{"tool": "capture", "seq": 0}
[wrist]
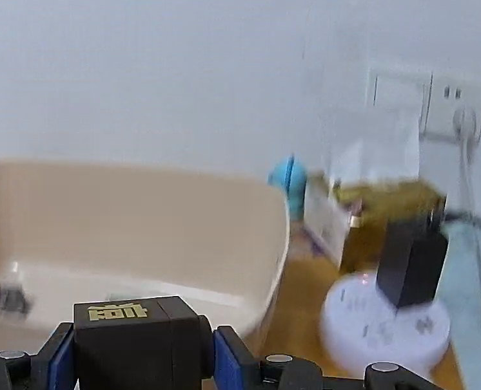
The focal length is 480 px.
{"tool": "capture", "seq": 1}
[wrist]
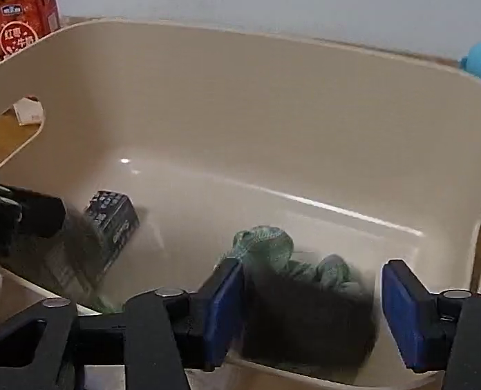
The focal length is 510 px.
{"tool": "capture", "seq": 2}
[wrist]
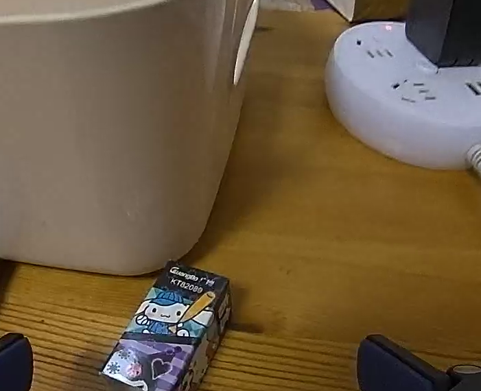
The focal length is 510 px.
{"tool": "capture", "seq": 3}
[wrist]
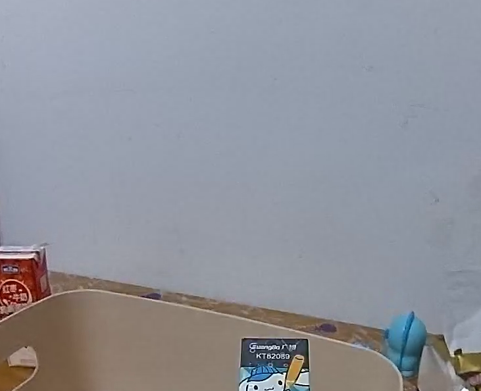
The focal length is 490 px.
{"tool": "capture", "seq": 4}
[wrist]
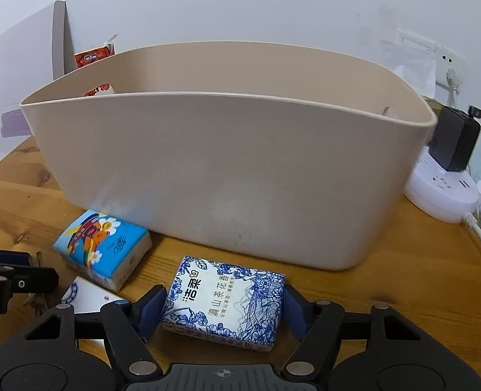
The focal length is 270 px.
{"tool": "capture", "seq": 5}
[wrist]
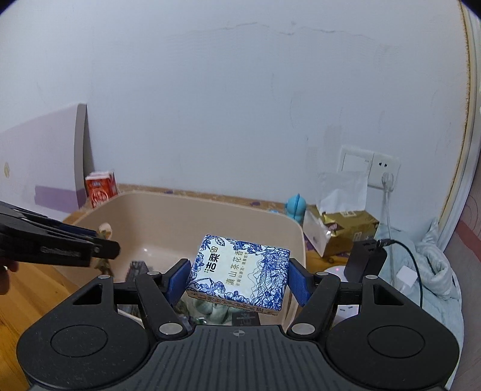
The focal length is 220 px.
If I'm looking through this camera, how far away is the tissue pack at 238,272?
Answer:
0.123 m
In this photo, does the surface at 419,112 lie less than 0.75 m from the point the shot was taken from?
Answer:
Yes
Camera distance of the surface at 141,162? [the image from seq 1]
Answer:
0.391 m
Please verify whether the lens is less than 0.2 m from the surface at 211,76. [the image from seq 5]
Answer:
No
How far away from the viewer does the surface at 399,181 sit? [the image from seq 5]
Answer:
0.480 m
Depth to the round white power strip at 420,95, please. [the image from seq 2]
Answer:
0.249 m
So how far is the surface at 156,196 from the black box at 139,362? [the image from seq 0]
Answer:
0.278 m
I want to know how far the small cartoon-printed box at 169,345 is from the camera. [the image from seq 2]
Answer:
0.153 m
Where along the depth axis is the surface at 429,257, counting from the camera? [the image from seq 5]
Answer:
0.407 m
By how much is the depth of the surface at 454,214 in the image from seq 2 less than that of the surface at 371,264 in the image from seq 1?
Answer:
0.075 m
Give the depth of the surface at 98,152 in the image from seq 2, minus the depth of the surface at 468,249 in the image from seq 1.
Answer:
-0.113 m
